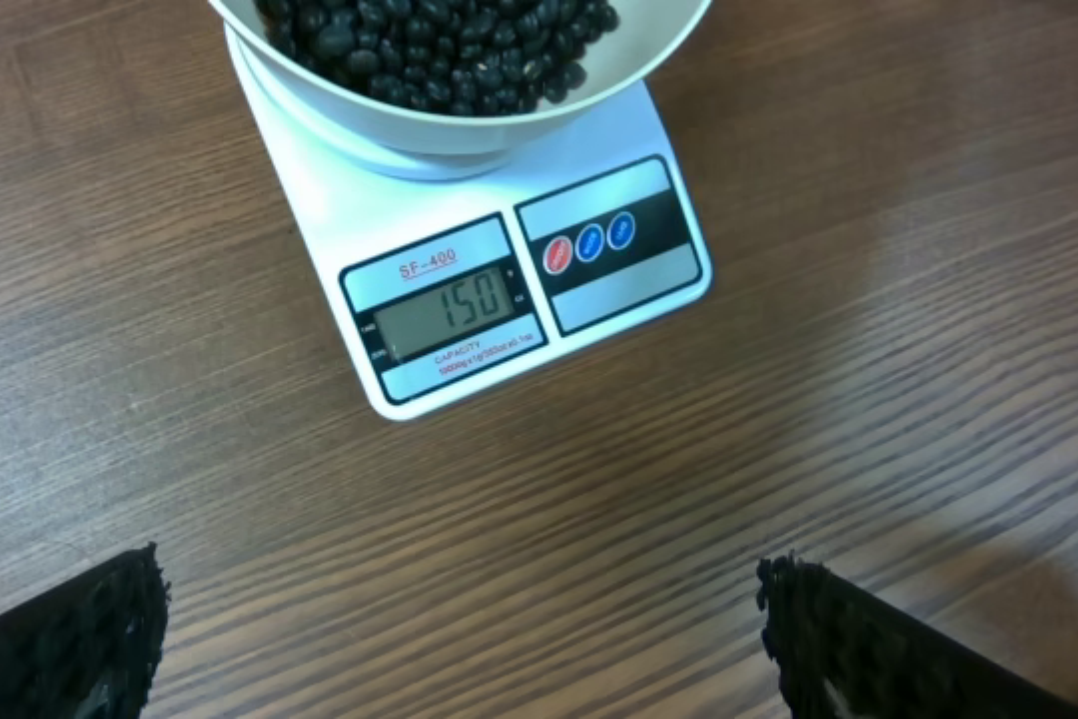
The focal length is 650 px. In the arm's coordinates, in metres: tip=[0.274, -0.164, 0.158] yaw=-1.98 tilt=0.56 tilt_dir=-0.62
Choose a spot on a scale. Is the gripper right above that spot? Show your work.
Scale: at (494, 258)
Going straight down, the gripper lands at: (422, 482)
Error right in the image ≈ 0.025 m
Error up in the image ≈ 0.087 m
Image right, in the arm's axes = (cos(yaw), sin(yaw)) = (cos(-1.98), sin(-1.98)) = (-0.398, -0.917)
Image up, in the arm's axes = (-sin(yaw), cos(yaw)) = (0.917, -0.398)
Move = error right * image right + error up * image up = 0.025 * (-0.398, -0.917) + 0.087 * (0.917, -0.398) = (0.070, -0.058) m
Target = tip + move = (0.274, -0.164) + (0.070, -0.058) = (0.344, -0.222) m
Length of the move = sqrt(0.070^2 + (-0.058)^2) = 0.091 m
Lined up (within 0.02 m)? 0.091 >= 0.02, so no
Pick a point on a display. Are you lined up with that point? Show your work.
Display: at (460, 306)
Going straight down, the gripper lands at: (422, 482)
Error right in the image ≈ 0.013 m
Error up in the image ≈ 0.069 m
Image right, in the arm's axes = (cos(yaw), sin(yaw)) = (cos(-1.98), sin(-1.98)) = (-0.398, -0.917)
Image up, in the arm's axes = (-sin(yaw), cos(yaw)) = (0.917, -0.398)
Move = error right * image right + error up * image up = 0.013 * (-0.398, -0.917) + 0.069 * (0.917, -0.398) = (0.058, -0.039) m
Target = tip + move = (0.274, -0.164) + (0.058, -0.039) = (0.332, -0.203) m
Length of the move = sqrt(0.058^2 + (-0.039)^2) = 0.070 m
Lined up (within 0.02 m)? 0.070 >= 0.02, so no
